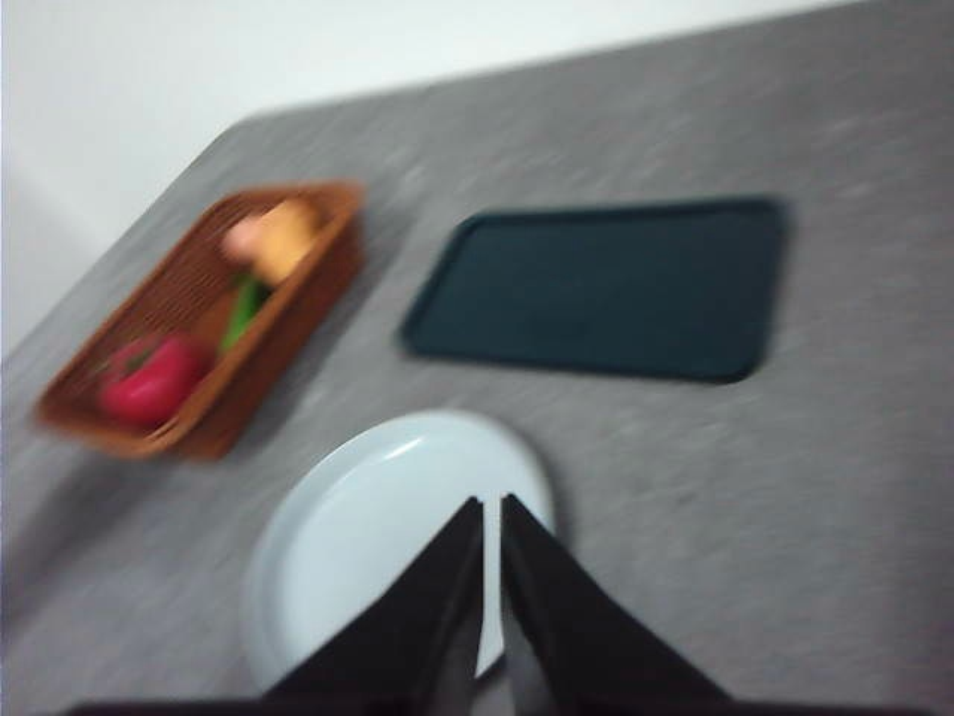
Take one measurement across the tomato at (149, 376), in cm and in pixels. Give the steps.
Actual size: about 8.2 cm
Endpoints: (115, 419), (184, 334)
Size in the image = sqrt((184 - 115)^2 + (419 - 334)^2) = 109 px
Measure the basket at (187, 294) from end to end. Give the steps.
Actual size: about 28.3 cm
Endpoints: (107, 452), (344, 182)
Size in the image = sqrt((344 - 107)^2 + (452 - 182)^2) = 359 px
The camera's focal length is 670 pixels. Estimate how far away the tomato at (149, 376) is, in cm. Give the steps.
Distance from the camera = focal length * actual size / size in the image = 670 * 8.2 / 109 = 50.4 cm
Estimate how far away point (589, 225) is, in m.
0.521
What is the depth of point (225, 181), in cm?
86.3
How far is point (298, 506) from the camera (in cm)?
43.1
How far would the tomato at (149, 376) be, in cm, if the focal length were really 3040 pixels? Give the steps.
Distance from the camera = focal length * actual size / size in the image = 3040 * 8.2 / 109 = 228.7 cm
